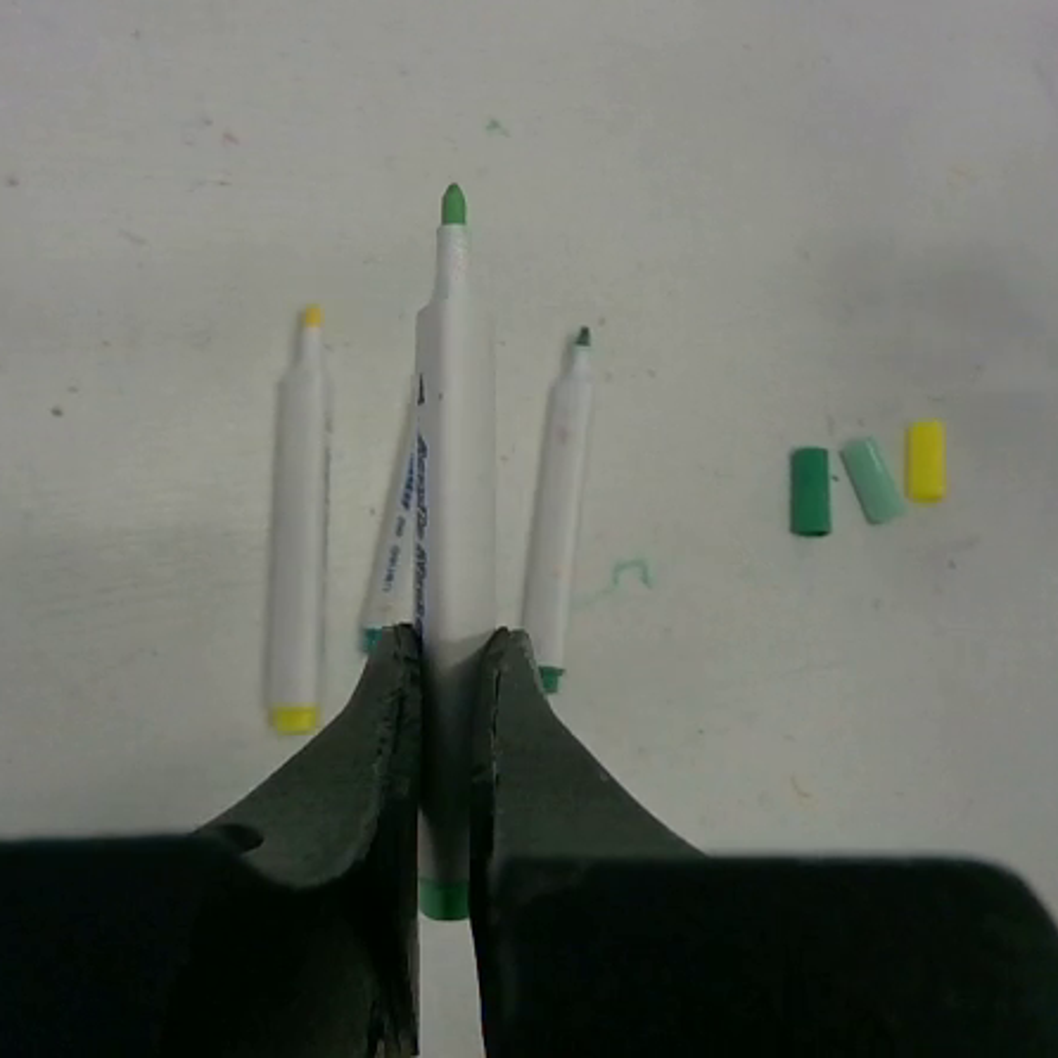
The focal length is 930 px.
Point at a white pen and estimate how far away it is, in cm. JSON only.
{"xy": [302, 477], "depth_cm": 23.7}
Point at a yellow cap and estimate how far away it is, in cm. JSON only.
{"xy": [290, 719], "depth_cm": 22.8}
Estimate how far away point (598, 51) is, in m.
0.319
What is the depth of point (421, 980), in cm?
7.1
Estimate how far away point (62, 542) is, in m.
0.216
